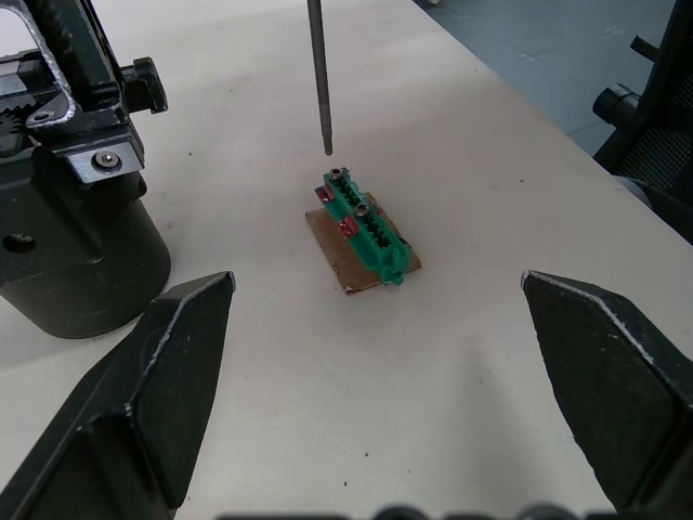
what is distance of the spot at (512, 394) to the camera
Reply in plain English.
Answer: The spot at (512, 394) sits 11.5 cm from the camera.
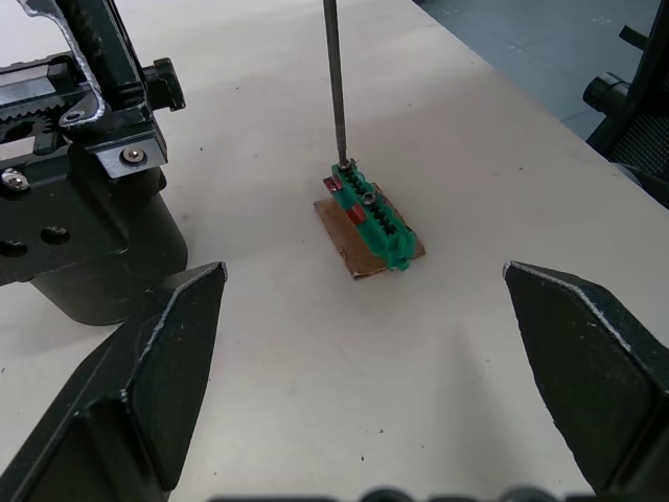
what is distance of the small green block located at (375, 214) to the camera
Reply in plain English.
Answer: The small green block located at (375, 214) sits 14.3 cm from the camera.
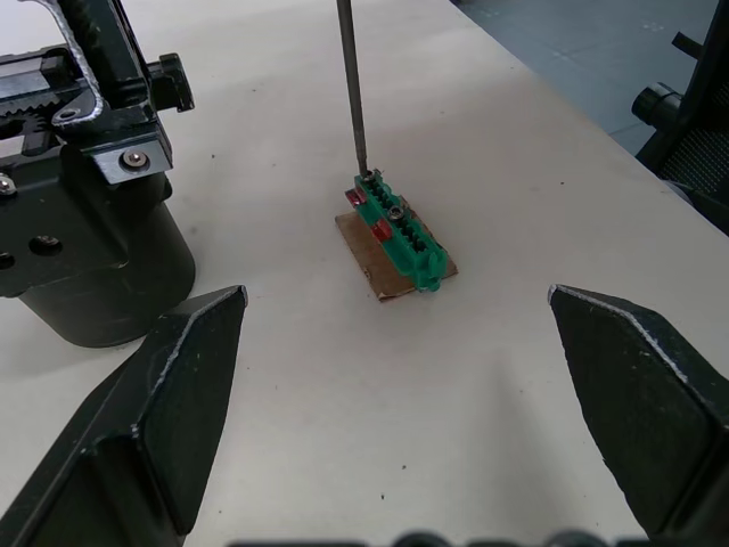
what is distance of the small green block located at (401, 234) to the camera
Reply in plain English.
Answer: The small green block located at (401, 234) sits 14.1 cm from the camera.
